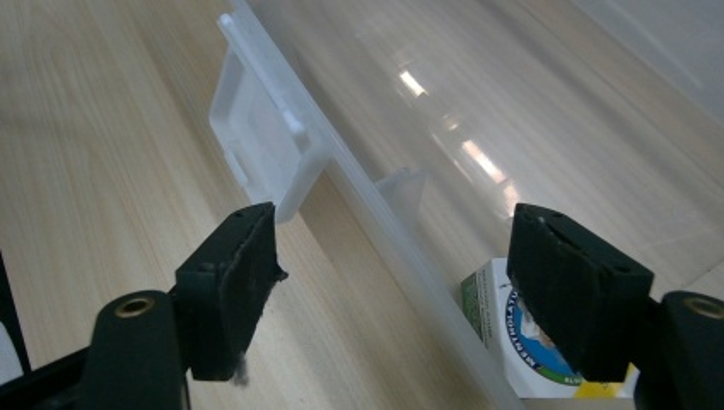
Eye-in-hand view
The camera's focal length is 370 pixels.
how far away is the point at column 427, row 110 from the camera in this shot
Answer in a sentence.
The image puts the point at column 427, row 110 at a depth of 23 cm.
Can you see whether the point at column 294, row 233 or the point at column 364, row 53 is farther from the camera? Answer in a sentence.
Of the point at column 294, row 233 and the point at column 364, row 53, the one sitting further away is the point at column 364, row 53.
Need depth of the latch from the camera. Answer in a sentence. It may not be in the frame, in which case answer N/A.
Looking through the camera, the latch is about 15 cm away.
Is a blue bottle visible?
no
